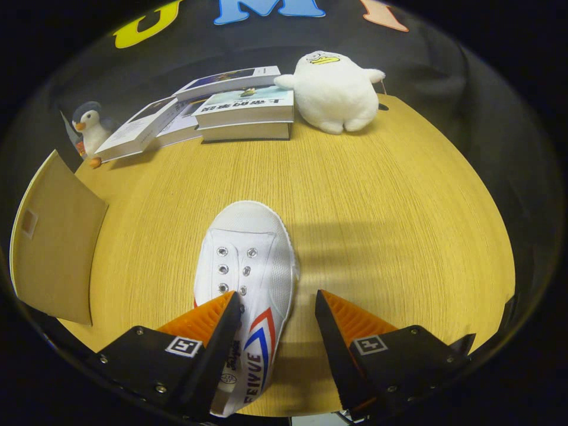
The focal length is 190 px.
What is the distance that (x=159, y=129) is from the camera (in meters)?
0.324

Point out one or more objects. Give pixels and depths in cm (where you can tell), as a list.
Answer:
- white plush duck (336, 89): 23.3 cm
- white canvas shoe (247, 266): 15.0 cm
- small penguin toy (90, 127)
- wooden table (367, 201): 22.5 cm

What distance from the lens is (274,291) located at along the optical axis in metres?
0.138

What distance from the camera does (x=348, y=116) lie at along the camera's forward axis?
10.83 inches

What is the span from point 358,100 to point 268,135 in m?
0.165

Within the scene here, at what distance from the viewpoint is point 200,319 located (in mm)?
94

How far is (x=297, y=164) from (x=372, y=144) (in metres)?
0.144

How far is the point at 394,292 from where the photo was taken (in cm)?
16.0

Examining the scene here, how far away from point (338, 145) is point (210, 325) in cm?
31.5

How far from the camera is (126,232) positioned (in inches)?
9.14

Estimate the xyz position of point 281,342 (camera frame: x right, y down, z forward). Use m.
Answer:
(-0.001, 0.140, 0.144)

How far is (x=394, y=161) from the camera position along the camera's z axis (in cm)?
26.5

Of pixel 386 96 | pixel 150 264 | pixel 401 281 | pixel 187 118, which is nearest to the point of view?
pixel 401 281

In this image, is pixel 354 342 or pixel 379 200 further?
pixel 379 200

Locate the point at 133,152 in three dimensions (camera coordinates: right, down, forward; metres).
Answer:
(-0.298, -0.142, 0.283)

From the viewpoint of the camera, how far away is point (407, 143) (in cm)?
29.3

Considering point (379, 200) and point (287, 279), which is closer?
point (287, 279)

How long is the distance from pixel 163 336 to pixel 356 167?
295 millimetres
